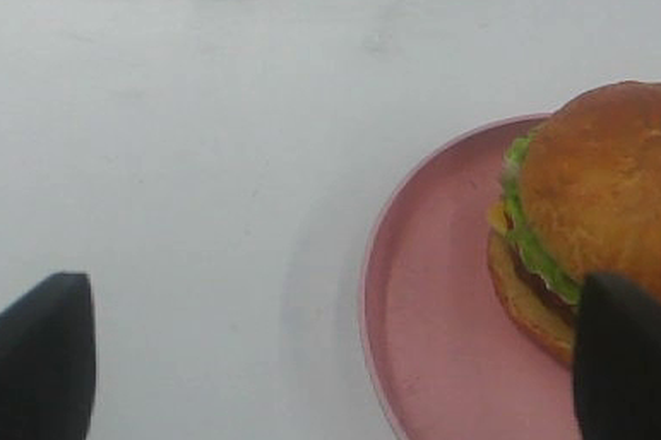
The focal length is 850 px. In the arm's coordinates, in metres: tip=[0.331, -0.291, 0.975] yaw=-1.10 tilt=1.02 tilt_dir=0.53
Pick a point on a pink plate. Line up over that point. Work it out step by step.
Pink plate: at (440, 367)
Going straight down, the gripper lands: below the image
Offset right in the image ≈ 0.028 m
Offset up in the image ≈ 0.083 m
Image right, in the arm's axes = (cos(yaw), sin(yaw)) = (cos(-1.10), sin(-1.10)) = (0.454, -0.891)
Image up, in the arm's axes = (-sin(yaw), cos(yaw)) = (0.891, 0.454)
Move = offset right * image right + offset up * image up = 0.028 * (0.454, -0.891) + 0.083 * (0.891, 0.454) = (0.087, 0.013) m
Target = tip + move = (0.331, -0.291) + (0.087, 0.013) = (0.418, -0.278) m
Length of the move = sqrt(0.087^2 + 0.013^2) = 0.088 m
Lined up before moving (within 0.02 m)? 0.088 >= 0.02, so no
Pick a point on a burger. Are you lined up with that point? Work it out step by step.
Burger: at (646, 202)
Going straight down, the gripper lands: below the image
Offset right in the image ≈ 0.097 m
Offset up in the image ≈ 0.104 m
Image right, in the arm's axes = (cos(yaw), sin(yaw)) = (cos(-1.10), sin(-1.10)) = (0.454, -0.891)
Image up, in the arm's axes = (-sin(yaw), cos(yaw)) = (0.891, 0.454)
Move = offset right * image right + offset up * image up = 0.097 * (0.454, -0.891) + 0.104 * (0.891, 0.454) = (0.137, -0.039) m
Target = tip + move = (0.331, -0.291) + (0.137, -0.039) = (0.468, -0.330) m
Length of the move = sqrt(0.137^2 + (-0.039)^2) = 0.142 m
Lined up (within 0.02 m)? 0.142 >= 0.02, so no
